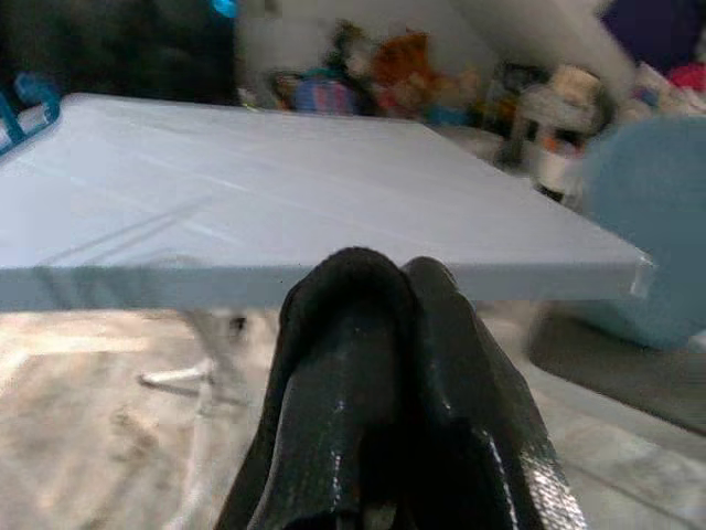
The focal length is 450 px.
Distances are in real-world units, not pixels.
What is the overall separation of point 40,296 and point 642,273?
0.485m

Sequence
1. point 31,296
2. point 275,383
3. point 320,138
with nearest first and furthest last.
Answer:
point 275,383
point 31,296
point 320,138

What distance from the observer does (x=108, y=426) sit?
1051mm

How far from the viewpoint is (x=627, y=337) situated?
88.9 cm

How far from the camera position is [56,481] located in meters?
0.917

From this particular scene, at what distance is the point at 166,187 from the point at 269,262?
0.202m

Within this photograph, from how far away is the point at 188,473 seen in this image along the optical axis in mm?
965

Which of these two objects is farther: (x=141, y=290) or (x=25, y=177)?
(x=25, y=177)

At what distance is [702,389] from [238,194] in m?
0.852

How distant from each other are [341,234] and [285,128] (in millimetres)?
499

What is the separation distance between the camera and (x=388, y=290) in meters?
0.070

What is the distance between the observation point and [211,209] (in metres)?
0.422

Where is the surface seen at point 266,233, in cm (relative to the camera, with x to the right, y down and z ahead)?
(-7.2, -2.4, 38.0)

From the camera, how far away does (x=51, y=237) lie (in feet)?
1.103

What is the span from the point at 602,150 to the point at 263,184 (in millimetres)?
743

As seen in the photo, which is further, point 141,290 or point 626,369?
point 626,369

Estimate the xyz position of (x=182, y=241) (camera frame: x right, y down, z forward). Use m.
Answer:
(-0.133, -0.016, 0.353)

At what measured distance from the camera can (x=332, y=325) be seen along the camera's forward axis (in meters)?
0.067

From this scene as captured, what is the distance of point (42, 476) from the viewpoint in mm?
926

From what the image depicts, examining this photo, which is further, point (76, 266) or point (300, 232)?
point (300, 232)

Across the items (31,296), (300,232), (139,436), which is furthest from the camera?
(139,436)

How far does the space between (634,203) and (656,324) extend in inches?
9.25

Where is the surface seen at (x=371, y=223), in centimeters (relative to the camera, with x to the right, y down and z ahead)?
(1.9, -3.6, 42.6)
